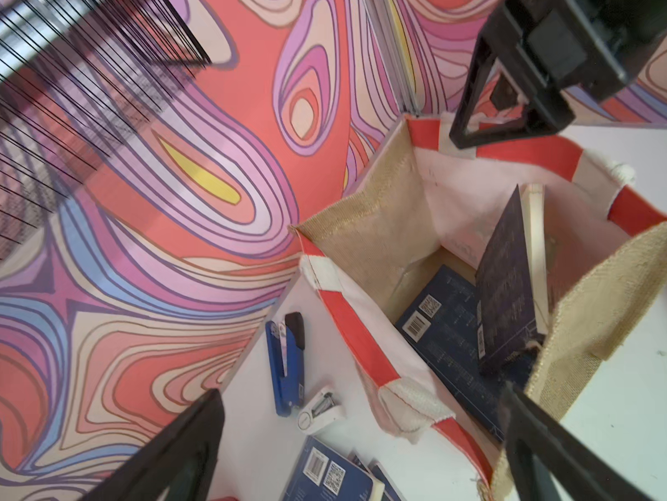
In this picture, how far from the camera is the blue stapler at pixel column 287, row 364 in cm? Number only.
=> 47.0
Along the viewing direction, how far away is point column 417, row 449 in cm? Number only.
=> 34.5
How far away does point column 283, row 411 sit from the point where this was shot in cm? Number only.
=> 43.6
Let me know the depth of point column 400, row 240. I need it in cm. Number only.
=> 36.7
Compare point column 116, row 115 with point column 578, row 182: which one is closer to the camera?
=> point column 578, row 182
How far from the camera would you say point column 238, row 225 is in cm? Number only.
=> 52.0
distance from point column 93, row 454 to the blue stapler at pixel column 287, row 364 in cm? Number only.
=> 30.7
